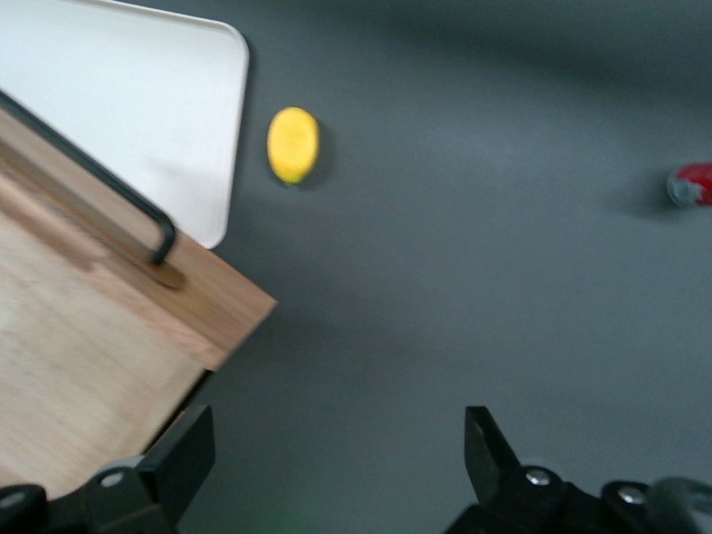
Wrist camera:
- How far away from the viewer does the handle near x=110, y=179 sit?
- About 0.233 m
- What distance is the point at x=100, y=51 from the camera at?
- About 0.503 m
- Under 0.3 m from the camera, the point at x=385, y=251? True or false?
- False
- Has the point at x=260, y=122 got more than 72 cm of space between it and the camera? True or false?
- False
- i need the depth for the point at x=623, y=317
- About 0.559 m
